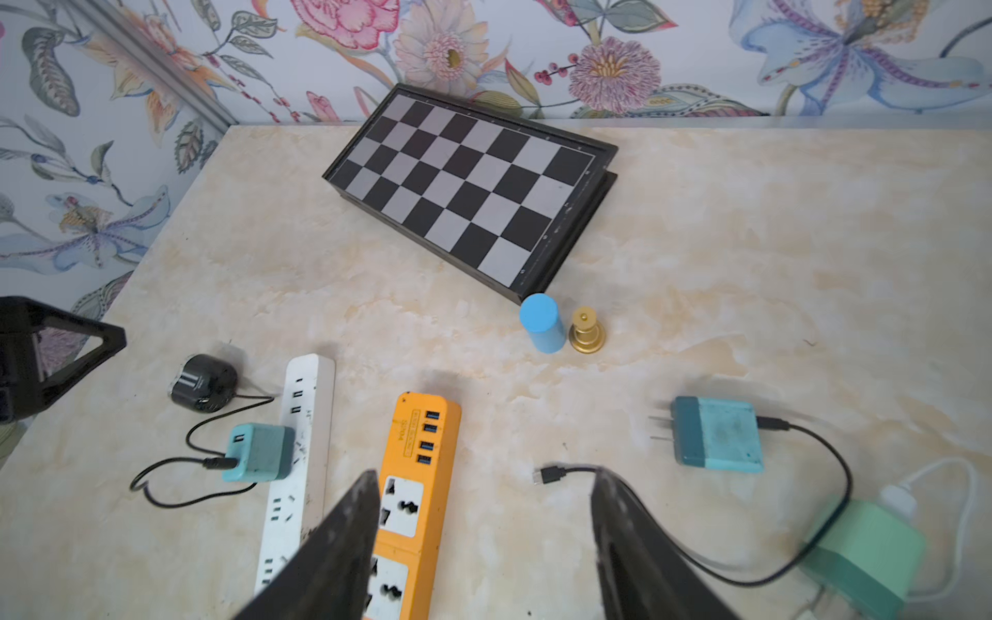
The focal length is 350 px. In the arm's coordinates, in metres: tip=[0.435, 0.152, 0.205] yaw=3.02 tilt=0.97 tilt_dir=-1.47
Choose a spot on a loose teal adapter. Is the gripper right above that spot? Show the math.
Loose teal adapter: at (716, 435)
Where the gripper would land: (563, 490)
Offset right in the image ≈ 0.102 m
Offset up in the image ≈ 0.031 m
Image right, in the arm's axes = (cos(yaw), sin(yaw)) = (cos(3.02), sin(3.02)) = (-0.993, 0.121)
Image up, in the arm's axes = (-sin(yaw), cos(yaw)) = (-0.121, -0.993)
Move = offset right · image right + offset up · image up = 0.102 · (-0.993, 0.121) + 0.031 · (-0.121, -0.993) = (-0.105, -0.018) m
New position = tip + move = (0.435, 0.152) + (-0.105, -0.018) = (0.330, 0.134) m
Length of the move = √((-0.105)² + (-0.018)²) = 0.107 m
Lined up (within 0.02 m)? 0.107 ≥ 0.02, so no
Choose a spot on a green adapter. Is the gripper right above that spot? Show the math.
Green adapter: at (864, 552)
Where the gripper would land: (563, 490)
Offset right in the image ≈ 0.150 m
Offset up in the image ≈ -0.023 m
Image right, in the arm's axes = (cos(yaw), sin(yaw)) = (cos(3.02), sin(3.02)) = (-0.993, 0.121)
Image up, in the arm's axes = (-sin(yaw), cos(yaw)) = (-0.121, -0.993)
Move = offset right · image right + offset up · image up = 0.150 · (-0.993, 0.121) + (-0.023) · (-0.121, -0.993) = (-0.146, 0.041) m
New position = tip + move = (0.435, 0.152) + (-0.146, 0.041) = (0.289, 0.193) m
Length of the move = √((-0.146)² + 0.041²) = 0.152 m
Lined up (within 0.02 m)? 0.152 ≥ 0.02, so no
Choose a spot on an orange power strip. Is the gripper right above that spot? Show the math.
Orange power strip: at (423, 457)
Where the gripper would land: (563, 490)
Offset right in the image ≈ -0.104 m
Offset up in the image ≈ 0.021 m
Image right, in the arm's axes = (cos(yaw), sin(yaw)) = (cos(3.02), sin(3.02)) = (-0.993, 0.121)
Image up, in the arm's axes = (-sin(yaw), cos(yaw)) = (-0.121, -0.993)
Move = offset right · image right + offset up · image up = -0.104 · (-0.993, 0.121) + 0.021 · (-0.121, -0.993) = (0.101, -0.033) m
New position = tip + move = (0.435, 0.152) + (0.101, -0.033) = (0.536, 0.119) m
Length of the move = √(0.101² + (-0.033)²) = 0.106 m
Lined up (within 0.02 m)? 0.106 ≥ 0.02, so no
